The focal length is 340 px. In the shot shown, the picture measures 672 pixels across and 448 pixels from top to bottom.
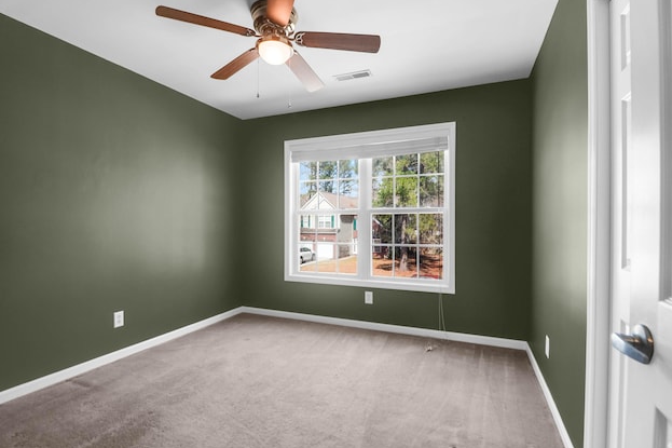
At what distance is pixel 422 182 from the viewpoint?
3.69m

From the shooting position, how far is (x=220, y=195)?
4.19m

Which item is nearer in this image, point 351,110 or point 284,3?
point 284,3

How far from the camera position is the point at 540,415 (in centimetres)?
211

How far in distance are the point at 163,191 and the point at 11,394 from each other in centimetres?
193

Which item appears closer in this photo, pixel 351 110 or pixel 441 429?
pixel 441 429

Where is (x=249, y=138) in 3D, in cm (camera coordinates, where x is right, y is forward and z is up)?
(-114, 448, 112)

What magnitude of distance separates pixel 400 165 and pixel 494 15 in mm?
1717

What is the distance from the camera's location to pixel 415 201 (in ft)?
12.2

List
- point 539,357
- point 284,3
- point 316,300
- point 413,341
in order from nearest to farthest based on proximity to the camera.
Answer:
point 284,3 → point 539,357 → point 413,341 → point 316,300

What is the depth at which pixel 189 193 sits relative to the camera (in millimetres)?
3747

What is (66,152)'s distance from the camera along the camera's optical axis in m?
2.61

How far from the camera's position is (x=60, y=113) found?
8.49ft

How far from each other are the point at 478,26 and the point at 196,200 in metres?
3.16

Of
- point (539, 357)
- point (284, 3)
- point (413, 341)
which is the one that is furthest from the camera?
point (413, 341)

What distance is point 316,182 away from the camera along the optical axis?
4.23 m

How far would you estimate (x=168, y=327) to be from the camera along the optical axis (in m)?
3.47

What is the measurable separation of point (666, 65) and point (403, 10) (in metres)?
1.91

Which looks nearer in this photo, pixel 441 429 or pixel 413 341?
pixel 441 429

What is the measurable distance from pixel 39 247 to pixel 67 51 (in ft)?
4.94

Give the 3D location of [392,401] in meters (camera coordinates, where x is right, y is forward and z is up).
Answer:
(0.38, 2.29, -1.20)

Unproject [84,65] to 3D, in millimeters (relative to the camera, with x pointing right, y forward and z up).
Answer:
(-2018, 2738, 1272)

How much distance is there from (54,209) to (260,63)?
1.97m
